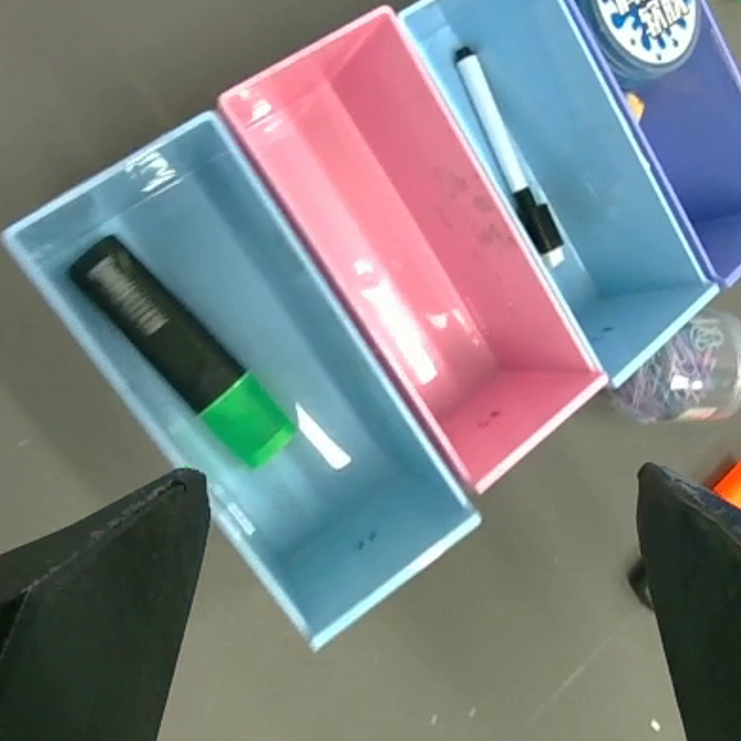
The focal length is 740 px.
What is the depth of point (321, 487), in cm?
32.9
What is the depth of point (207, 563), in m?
0.312
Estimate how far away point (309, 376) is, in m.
0.326
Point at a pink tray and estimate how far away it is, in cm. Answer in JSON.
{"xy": [347, 127], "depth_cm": 33.0}
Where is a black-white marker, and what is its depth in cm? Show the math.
Position in the image: (489, 122)
Endpoints: (457, 51), (558, 263)
Apparent span = sqrt((558 - 457)^2 + (263 - 51)^2) = 235 px
Actual span ≈ 11.1 cm
Depth = focal length * actual span / apparent span = 740 * 11.1 / 235 = 35.0 cm
